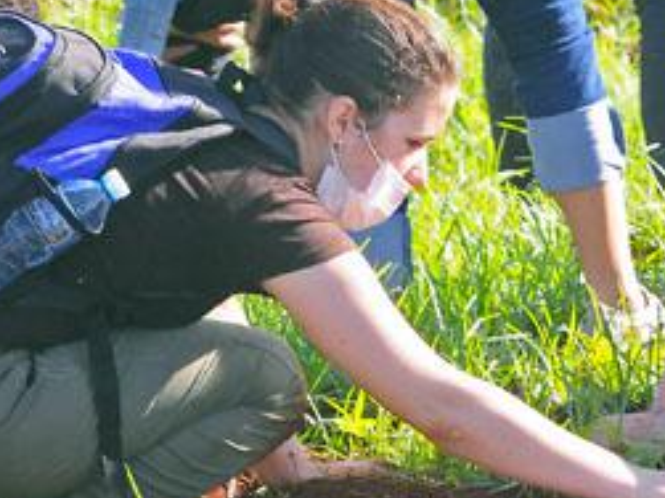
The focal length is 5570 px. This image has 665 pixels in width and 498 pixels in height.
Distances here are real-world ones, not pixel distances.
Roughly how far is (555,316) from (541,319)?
49 millimetres

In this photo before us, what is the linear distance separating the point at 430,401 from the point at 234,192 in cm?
45

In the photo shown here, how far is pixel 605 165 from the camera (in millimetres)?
10965

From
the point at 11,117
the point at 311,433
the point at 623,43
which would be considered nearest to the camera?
the point at 11,117

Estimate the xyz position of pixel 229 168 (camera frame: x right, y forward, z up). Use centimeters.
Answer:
(-16, 877, 13)

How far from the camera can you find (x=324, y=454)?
10.6 metres

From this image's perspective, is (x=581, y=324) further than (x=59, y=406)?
Yes

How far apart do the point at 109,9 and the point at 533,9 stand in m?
5.86

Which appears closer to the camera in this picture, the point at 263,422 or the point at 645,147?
the point at 263,422

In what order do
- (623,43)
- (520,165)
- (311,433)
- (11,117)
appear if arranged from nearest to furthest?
(11,117), (311,433), (520,165), (623,43)

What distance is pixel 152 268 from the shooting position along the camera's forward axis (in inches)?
352

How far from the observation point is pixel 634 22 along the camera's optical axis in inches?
663

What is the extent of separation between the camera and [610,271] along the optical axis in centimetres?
1116

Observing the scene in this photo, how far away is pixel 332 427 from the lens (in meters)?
10.8

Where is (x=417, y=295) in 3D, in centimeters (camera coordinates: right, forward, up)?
(18, 1152, -10)

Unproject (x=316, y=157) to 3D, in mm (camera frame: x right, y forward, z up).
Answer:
(-26, 9191, 151)

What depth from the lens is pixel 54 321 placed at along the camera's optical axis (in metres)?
9.18

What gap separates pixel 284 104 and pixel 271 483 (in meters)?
1.13

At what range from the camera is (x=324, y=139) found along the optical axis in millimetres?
9144

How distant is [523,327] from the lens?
11.6 meters

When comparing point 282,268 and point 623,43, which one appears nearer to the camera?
point 282,268

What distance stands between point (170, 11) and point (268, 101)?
3.77m

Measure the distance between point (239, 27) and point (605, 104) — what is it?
9.06 ft
